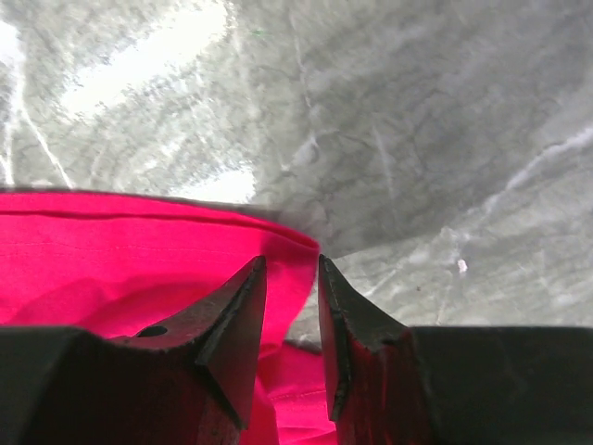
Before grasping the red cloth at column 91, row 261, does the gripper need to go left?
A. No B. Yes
B. Yes
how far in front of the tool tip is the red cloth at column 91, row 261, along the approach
6 millimetres.
